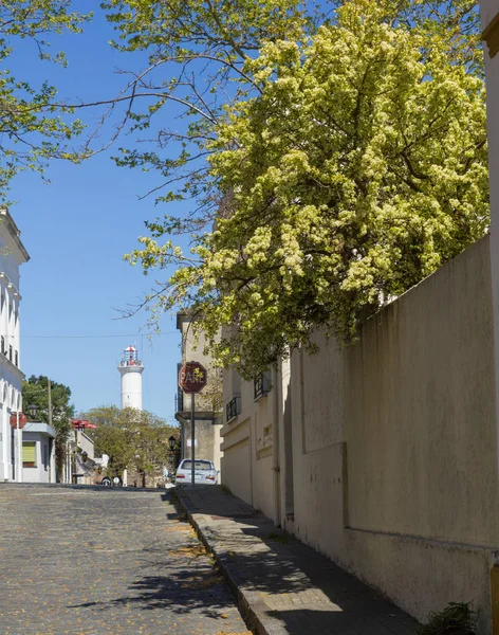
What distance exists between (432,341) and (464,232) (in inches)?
78.2

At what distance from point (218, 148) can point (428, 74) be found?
2.73 meters

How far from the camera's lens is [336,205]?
955 centimetres

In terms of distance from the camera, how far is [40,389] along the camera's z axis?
2746 inches

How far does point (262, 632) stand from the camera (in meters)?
7.93

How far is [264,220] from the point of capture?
33.3 ft

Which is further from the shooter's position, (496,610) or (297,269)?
(297,269)

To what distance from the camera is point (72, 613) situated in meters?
9.45

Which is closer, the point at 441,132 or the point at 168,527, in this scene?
the point at 441,132

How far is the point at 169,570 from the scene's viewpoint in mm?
12242

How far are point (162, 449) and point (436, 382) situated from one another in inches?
2775

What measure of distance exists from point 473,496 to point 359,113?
4.07m

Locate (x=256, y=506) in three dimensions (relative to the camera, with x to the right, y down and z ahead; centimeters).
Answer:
(13, 364, 1984)

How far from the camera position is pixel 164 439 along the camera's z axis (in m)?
77.2

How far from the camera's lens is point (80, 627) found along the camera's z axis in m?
8.79

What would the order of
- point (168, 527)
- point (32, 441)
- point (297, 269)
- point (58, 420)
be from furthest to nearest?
point (58, 420) > point (32, 441) > point (168, 527) > point (297, 269)

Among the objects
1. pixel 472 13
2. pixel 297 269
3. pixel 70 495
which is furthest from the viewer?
pixel 70 495

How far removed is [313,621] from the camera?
8039 mm

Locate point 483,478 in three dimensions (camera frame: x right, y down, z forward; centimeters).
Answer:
(150, 103, 659)

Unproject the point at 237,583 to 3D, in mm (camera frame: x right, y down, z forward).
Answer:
(-120, 2629, 10172)

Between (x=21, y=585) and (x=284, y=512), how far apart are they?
5319 millimetres

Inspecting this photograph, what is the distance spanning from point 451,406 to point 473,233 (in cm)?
261

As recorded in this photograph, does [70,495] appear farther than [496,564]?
Yes
